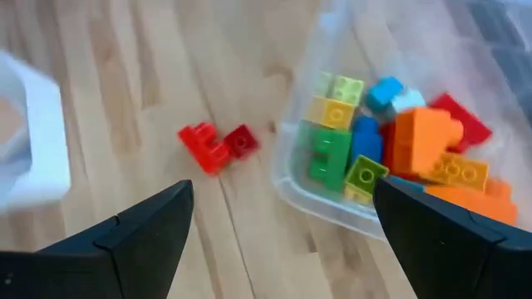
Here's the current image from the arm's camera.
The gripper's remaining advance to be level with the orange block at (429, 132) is 14.9 cm.
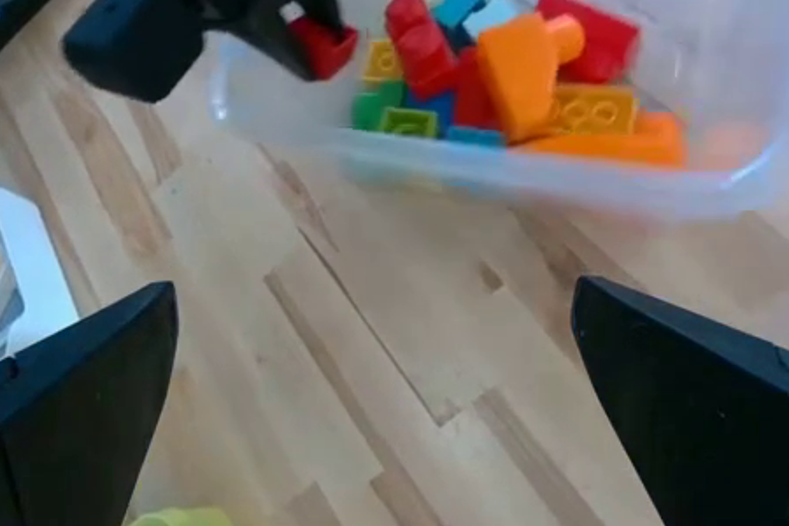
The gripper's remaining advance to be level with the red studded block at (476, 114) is 25.2 cm.
